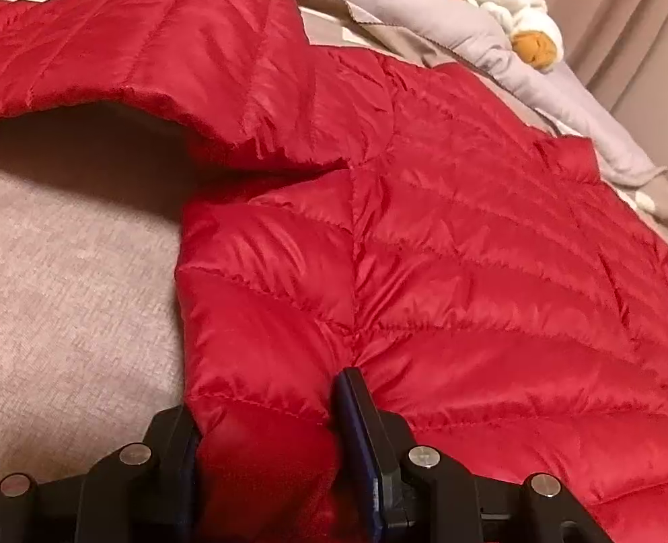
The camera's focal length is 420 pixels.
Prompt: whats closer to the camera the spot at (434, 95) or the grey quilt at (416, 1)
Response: The spot at (434, 95) is closer.

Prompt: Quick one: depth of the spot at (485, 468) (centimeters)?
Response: The depth is 10.0 centimeters.

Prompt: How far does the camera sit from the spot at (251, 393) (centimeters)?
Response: 9.1 centimeters from the camera.

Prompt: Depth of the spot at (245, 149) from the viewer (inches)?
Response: Estimated at 4.6 inches.

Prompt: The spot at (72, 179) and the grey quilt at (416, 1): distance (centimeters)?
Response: roughly 41.2 centimeters

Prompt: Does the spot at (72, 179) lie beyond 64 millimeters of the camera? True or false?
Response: true

